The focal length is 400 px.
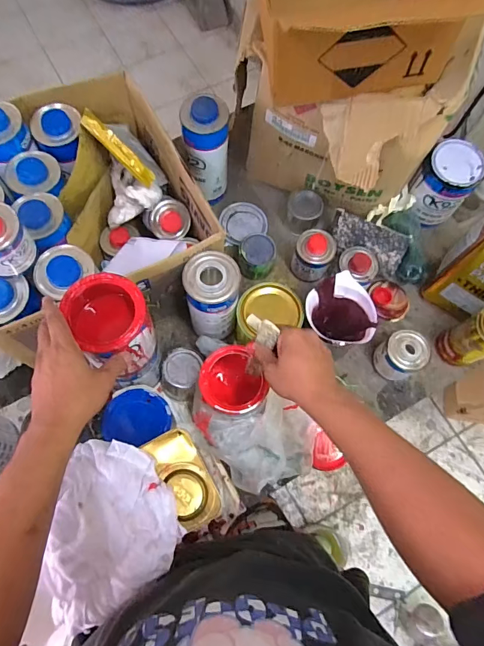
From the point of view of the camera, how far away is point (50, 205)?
597mm

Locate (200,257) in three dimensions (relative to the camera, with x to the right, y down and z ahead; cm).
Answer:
(-6.4, -9.7, 59.4)

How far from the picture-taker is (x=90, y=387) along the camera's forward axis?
401 millimetres

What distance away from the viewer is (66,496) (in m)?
0.403

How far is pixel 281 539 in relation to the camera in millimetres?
527

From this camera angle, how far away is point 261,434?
614mm

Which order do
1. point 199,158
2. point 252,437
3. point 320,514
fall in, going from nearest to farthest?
point 252,437 → point 199,158 → point 320,514

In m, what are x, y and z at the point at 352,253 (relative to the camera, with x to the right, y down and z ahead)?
(0.199, -0.125, 0.741)

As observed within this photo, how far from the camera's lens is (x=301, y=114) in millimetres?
679

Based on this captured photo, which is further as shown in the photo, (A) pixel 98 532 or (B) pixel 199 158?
(B) pixel 199 158

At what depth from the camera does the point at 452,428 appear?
4.847 ft

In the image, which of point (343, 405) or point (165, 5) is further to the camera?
point (165, 5)

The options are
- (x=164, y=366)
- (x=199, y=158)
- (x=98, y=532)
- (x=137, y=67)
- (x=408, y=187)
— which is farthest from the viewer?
(x=137, y=67)

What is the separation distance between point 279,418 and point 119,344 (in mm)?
282

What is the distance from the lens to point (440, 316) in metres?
0.809

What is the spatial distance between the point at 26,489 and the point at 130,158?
0.521 meters

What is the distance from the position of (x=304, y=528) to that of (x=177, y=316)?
94.2cm

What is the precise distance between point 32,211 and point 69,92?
26.0cm

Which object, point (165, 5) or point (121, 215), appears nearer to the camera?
point (121, 215)

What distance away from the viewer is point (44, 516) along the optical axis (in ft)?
1.121

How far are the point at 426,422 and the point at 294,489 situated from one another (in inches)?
21.50

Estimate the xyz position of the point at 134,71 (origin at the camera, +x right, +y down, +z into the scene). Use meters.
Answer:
(-0.562, -1.299, 2.087)

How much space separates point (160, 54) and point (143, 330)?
84.53 inches
